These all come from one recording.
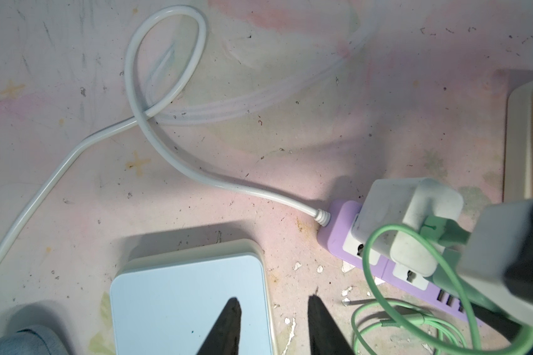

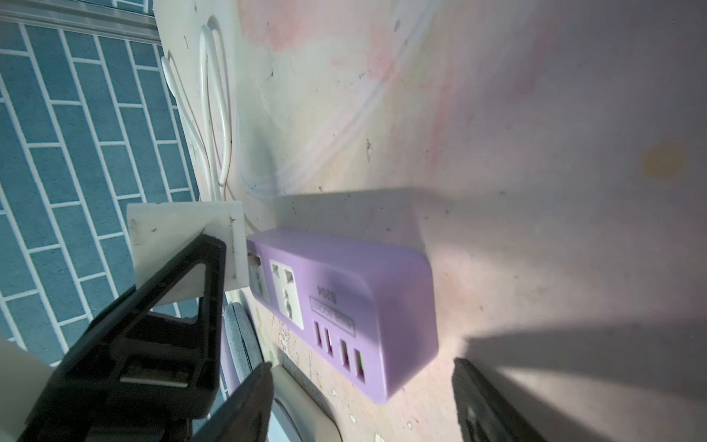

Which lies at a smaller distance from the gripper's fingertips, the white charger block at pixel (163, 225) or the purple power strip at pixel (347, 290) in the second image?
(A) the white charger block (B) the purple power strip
(B)
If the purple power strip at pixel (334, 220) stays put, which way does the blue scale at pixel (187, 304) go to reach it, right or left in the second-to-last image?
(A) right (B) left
(A)
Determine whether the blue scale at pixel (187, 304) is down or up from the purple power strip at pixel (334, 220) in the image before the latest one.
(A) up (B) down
(B)
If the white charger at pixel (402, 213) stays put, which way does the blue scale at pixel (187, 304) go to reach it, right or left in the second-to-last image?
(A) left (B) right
(B)
